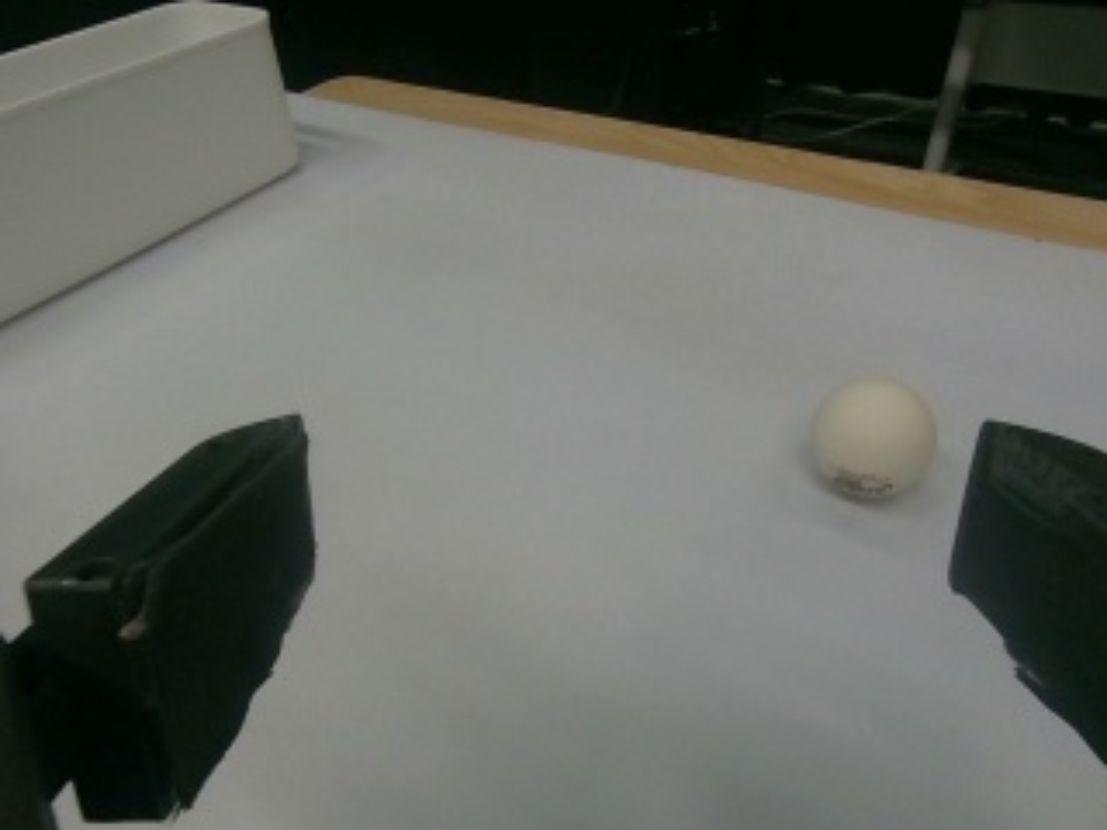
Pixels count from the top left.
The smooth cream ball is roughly 3.8cm across.
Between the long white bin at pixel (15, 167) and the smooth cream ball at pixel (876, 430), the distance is 39.9cm.
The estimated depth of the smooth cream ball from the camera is 23.5cm.
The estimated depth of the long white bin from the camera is 35.7cm.
